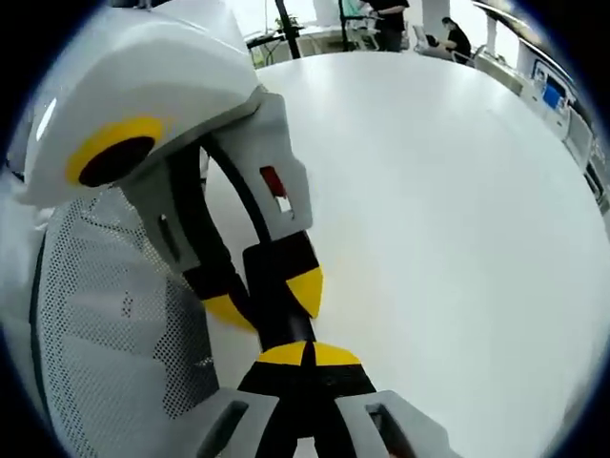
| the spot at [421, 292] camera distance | 0.13m |
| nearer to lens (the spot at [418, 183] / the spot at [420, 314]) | the spot at [420, 314] |
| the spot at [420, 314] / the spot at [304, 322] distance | 0.09m |
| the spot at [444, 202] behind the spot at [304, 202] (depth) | 0.06m |
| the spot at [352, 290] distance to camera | 0.14m |
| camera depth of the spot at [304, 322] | 0.14m |
